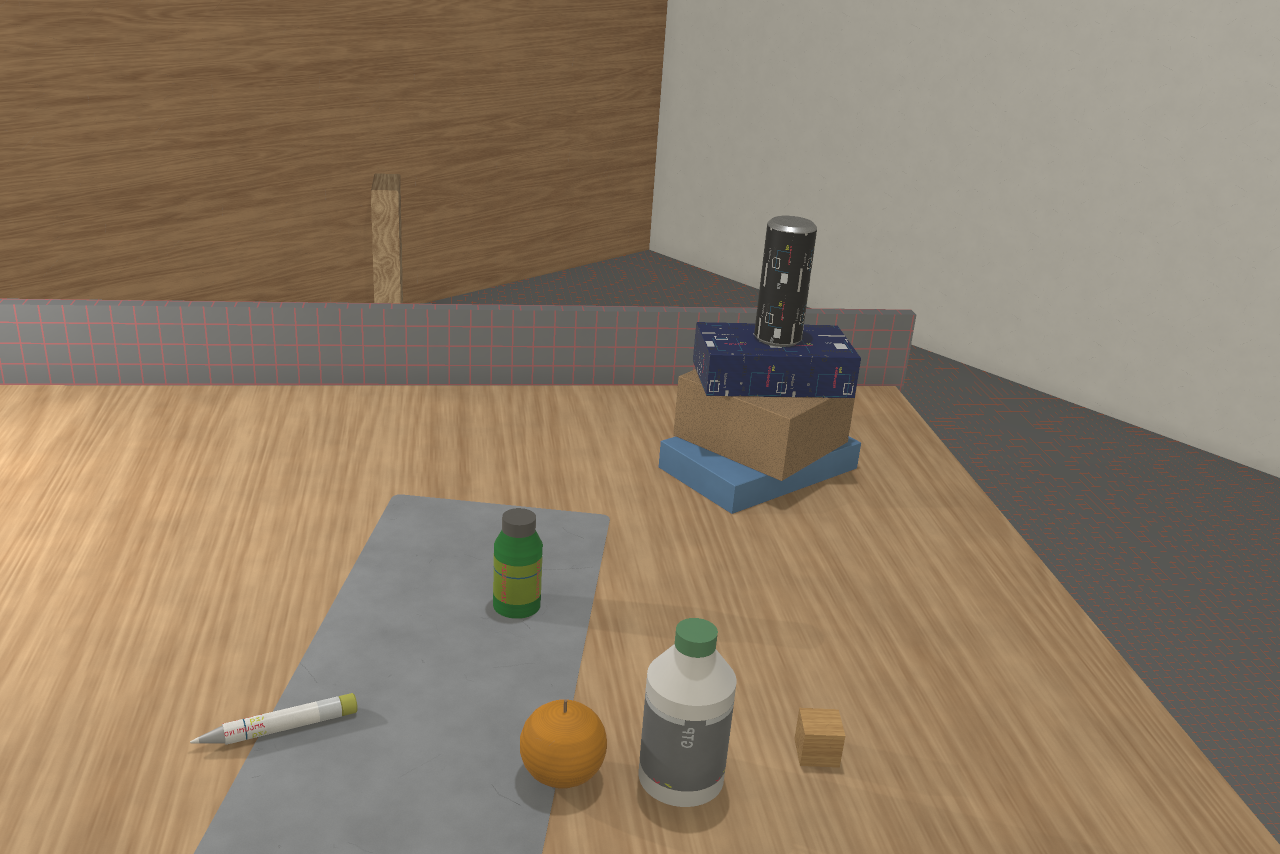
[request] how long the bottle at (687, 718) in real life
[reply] 0.145 m
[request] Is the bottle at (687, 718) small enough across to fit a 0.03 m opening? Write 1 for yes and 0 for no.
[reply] 0
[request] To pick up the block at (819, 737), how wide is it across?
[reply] 0.037 m
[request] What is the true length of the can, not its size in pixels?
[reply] 0.139 m
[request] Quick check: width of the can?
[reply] 0.051 m
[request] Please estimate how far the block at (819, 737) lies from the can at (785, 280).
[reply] 0.522 m
